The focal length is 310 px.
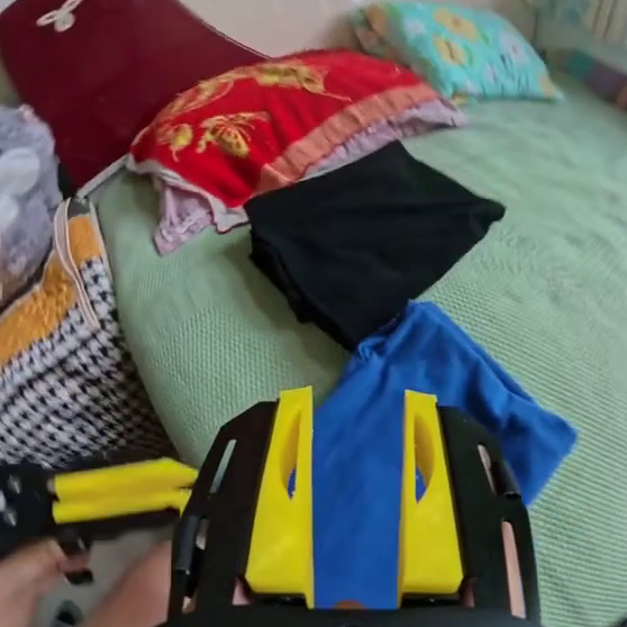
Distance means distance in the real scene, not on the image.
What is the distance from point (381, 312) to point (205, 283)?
9.54 inches

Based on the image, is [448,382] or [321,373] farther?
[321,373]

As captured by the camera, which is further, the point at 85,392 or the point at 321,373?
the point at 85,392

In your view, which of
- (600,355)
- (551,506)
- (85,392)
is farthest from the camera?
(85,392)

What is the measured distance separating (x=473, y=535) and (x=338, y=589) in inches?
9.37

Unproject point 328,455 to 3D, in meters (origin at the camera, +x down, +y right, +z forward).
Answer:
(0.127, 0.012, 0.265)

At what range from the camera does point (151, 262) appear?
469 mm

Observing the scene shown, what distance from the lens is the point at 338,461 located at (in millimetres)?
259

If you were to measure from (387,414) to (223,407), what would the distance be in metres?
0.184

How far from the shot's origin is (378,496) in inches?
9.26

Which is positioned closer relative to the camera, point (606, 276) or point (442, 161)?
point (606, 276)

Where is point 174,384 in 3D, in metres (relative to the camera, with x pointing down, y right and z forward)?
(0.079, -0.175, 0.371)

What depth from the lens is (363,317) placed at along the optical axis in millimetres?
327

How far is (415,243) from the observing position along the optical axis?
382 mm

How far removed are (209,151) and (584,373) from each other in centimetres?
60.6

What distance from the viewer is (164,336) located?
402mm

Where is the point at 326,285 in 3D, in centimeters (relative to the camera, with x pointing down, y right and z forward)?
(-3.1, 1.4, 35.5)

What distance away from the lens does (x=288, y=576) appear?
49mm

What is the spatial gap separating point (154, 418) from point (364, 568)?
529 millimetres

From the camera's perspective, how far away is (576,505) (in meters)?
0.197

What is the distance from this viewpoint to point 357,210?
41.9 cm

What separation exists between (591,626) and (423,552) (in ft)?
1.186

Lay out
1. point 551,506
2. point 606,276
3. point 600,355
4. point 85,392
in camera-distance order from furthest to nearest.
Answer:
point 85,392 → point 606,276 → point 600,355 → point 551,506
